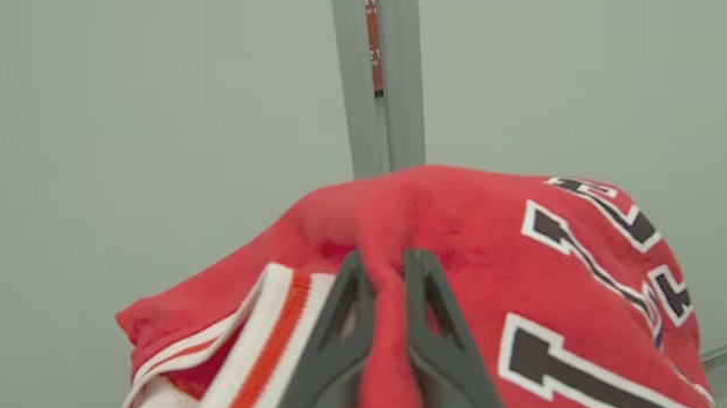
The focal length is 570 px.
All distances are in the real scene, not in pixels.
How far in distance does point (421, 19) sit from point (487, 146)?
15.2cm

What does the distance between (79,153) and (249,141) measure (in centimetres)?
14.2

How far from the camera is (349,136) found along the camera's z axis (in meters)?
0.54

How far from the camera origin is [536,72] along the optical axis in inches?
22.83

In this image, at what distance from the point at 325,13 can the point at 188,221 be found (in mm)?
225

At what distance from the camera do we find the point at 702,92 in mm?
653

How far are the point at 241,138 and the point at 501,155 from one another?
0.892 feet

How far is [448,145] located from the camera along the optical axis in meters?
0.58

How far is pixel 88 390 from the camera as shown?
56.0cm

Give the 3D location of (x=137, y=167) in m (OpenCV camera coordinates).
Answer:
(-0.196, -0.032, 0.496)

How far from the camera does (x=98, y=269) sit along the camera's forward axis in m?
0.52

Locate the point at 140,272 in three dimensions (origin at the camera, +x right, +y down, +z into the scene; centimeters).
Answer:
(-21.0, 6.5, 53.1)

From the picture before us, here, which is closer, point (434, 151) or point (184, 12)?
point (184, 12)

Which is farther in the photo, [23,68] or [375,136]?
[375,136]

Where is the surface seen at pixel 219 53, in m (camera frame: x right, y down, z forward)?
(-0.120, -0.126, 0.481)

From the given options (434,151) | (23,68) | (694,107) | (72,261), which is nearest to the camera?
(23,68)

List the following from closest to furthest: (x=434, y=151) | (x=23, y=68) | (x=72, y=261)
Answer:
(x=23, y=68) < (x=72, y=261) < (x=434, y=151)

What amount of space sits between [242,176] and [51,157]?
158mm

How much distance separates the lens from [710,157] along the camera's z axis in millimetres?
697

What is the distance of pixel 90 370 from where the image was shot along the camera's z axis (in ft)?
1.81

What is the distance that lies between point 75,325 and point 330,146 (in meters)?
0.30

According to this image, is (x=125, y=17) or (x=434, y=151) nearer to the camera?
(x=125, y=17)

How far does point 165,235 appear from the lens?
1.722 ft
